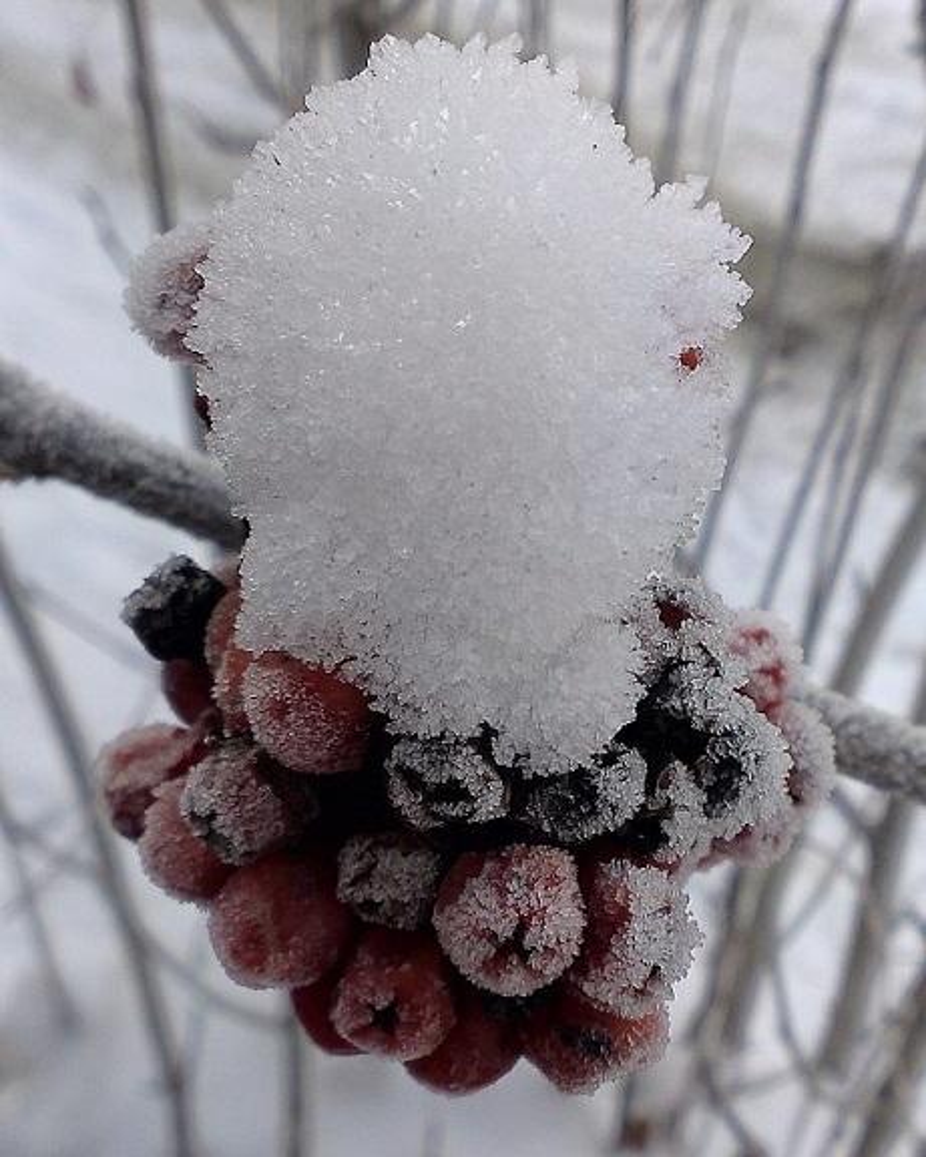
point-to-point distance the frozen fruit near column 511, row 916–the snow-covered fruit cluster near column 456, row 834 = 8 mm
measured depth of the frozen fruit near column 511, row 916 = 97 mm
